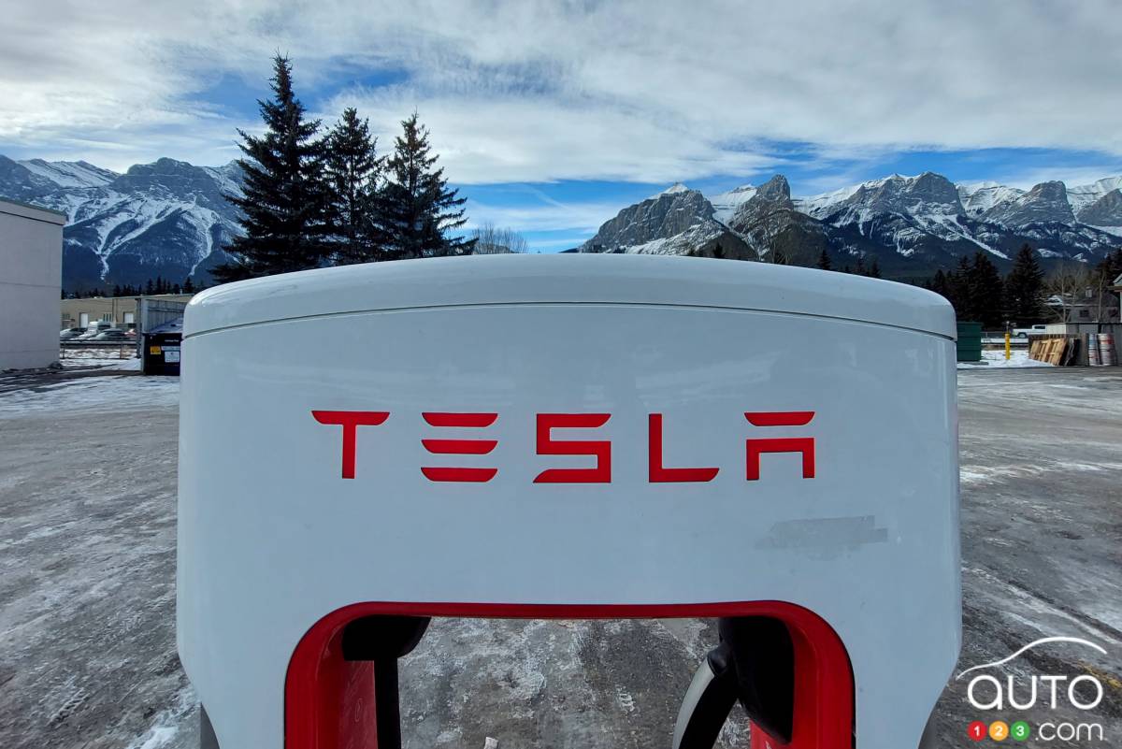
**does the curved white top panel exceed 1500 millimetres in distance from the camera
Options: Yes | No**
No

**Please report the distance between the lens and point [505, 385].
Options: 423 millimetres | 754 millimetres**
754 millimetres

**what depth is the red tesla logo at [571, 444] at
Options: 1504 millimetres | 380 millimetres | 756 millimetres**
756 millimetres

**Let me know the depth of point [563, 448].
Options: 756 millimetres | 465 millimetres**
756 millimetres

